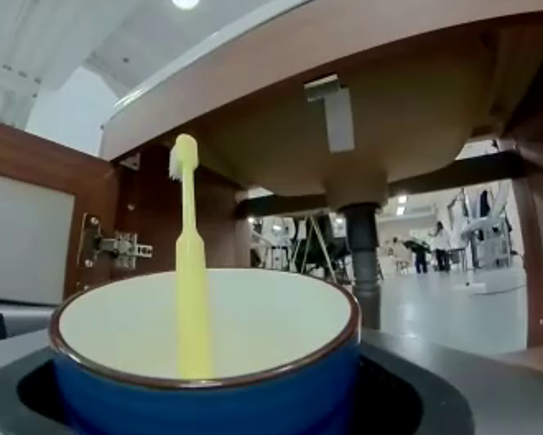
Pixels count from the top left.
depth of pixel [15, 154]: 0.164 m.
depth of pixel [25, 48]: 1.542 m.
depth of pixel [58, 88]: 2.038 m.
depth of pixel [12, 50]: 1.481 m.
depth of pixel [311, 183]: 0.312 m.
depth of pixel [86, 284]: 0.231 m.
